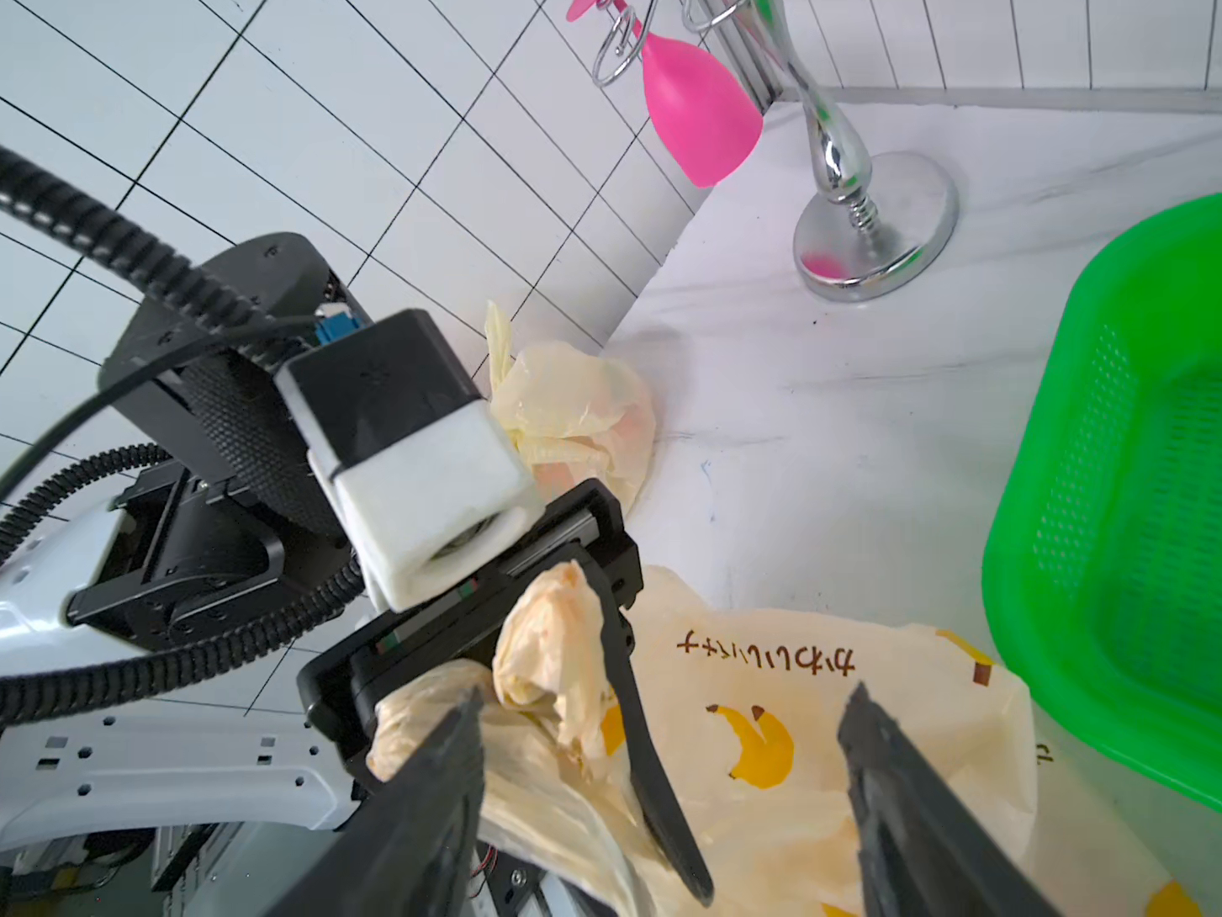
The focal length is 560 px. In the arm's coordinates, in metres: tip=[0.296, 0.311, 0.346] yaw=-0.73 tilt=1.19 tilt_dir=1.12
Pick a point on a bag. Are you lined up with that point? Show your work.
Bag: pixel (805, 747)
Going straight down, the gripper lands at: (999, 826)
Gap right in the image ≈ -0.030 m
Gap up in the image ≈ 0.017 m
Image right, in the arm's axes = (cos(yaw), sin(yaw)) = (cos(-0.73), sin(-0.73)) = (0.745, -0.667)
Image up, in the arm's axes = (-sin(yaw), cos(yaw)) = (0.667, 0.745)
Move = gap right × image right + gap up × image up = -0.030 × (0.745, -0.667) + 0.017 × (0.667, 0.745) = (-0.011, 0.033) m
Goal = tip + move = (0.296, 0.311) + (-0.011, 0.033) = (0.285, 0.344) m
Distance to move = √((-0.011)² + 0.033²) = 0.035 m
Lined up (within 0.02 m)? 0.035 ≥ 0.02, so no
